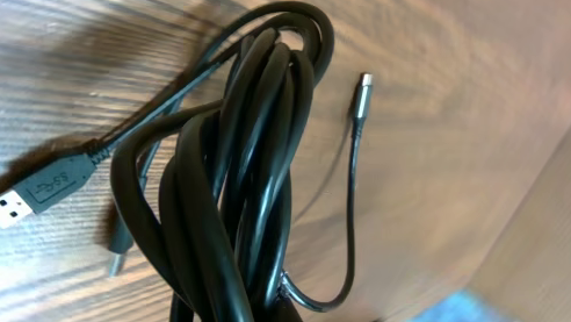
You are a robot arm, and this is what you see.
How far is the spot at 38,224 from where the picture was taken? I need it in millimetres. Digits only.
151
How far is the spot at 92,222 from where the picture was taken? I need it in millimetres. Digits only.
167
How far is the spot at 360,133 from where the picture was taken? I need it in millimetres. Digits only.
270
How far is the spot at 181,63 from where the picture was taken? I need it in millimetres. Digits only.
161
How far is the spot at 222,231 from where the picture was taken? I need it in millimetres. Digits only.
69
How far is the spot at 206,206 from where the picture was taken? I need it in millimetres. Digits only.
69
